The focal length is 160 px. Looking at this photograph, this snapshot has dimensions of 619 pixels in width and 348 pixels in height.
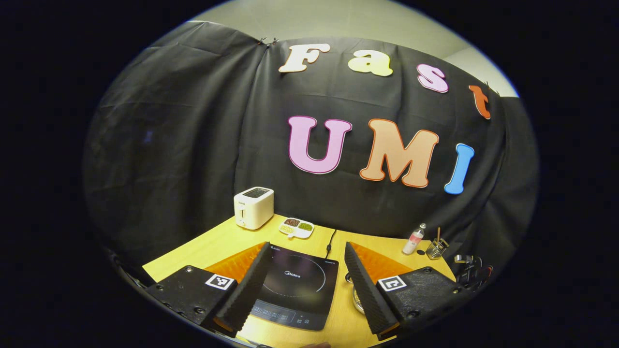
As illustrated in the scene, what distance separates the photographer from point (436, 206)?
0.60 metres

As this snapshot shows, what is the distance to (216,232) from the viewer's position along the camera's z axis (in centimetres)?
51.5

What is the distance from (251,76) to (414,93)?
97.3cm

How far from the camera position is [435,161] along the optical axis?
0.56 meters

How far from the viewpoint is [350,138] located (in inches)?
26.27

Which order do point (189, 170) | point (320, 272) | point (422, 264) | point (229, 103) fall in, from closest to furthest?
point (320, 272), point (422, 264), point (189, 170), point (229, 103)

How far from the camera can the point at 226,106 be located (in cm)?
68.6

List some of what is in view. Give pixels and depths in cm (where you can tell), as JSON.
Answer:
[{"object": "black induction cooktop", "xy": [296, 290], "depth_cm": 29.5}, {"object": "white toaster", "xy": [253, 207], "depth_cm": 57.4}, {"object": "wire holder", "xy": [436, 247]}, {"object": "small bottle", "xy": [414, 239], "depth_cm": 50.6}, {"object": "power cord", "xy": [331, 242]}]

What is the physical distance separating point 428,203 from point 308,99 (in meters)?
0.87

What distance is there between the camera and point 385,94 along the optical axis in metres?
0.59

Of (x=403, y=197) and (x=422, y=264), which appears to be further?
(x=403, y=197)

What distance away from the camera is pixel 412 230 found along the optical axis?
2.155 ft

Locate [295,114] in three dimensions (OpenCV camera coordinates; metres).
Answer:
(-0.073, -0.362, 0.736)

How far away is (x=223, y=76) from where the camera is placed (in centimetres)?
61.2

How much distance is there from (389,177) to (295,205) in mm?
493

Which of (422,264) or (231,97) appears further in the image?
(231,97)

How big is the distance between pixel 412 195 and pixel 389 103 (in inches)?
20.02

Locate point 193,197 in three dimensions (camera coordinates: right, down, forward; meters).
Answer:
(-0.594, 0.123, 0.627)
